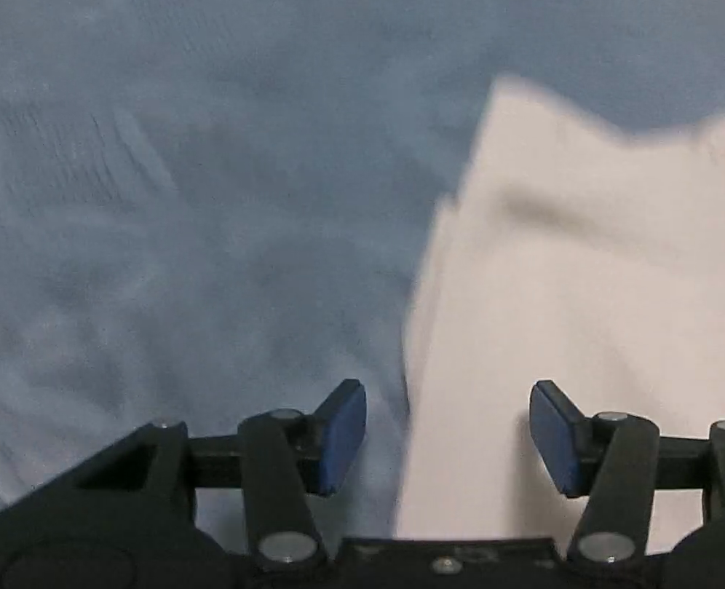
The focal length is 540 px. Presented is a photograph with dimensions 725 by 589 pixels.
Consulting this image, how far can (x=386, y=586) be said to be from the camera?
5.9 centimetres

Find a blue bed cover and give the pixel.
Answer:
(183,113)

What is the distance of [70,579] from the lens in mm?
55

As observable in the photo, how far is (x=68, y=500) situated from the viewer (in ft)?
0.230

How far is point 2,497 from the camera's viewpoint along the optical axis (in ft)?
0.545

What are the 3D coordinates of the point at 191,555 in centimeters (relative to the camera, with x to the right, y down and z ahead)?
(-2.3, 3.3, 6.2)

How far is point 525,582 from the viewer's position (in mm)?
57

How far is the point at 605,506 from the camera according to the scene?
0.228 feet

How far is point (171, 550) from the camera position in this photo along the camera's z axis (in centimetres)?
6.3

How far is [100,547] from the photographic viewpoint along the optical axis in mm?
62

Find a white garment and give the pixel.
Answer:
(694, 295)
